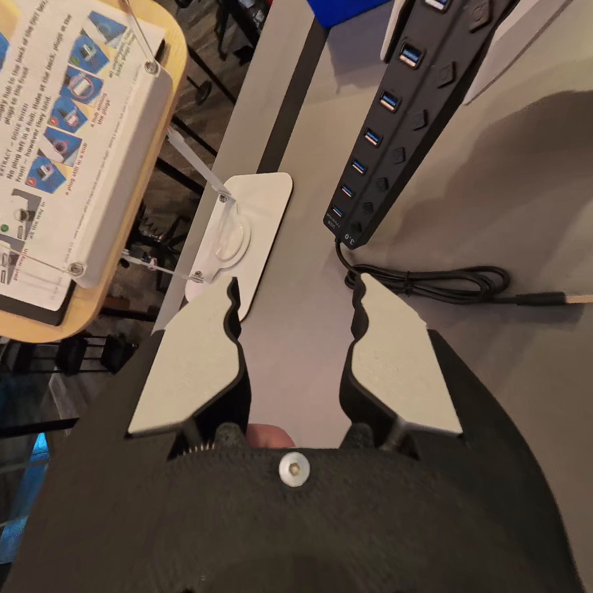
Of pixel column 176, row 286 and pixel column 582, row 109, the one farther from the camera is pixel column 176, row 286.
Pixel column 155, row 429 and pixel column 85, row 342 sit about 2329 mm from each other.
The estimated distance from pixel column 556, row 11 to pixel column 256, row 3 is 2901 mm.
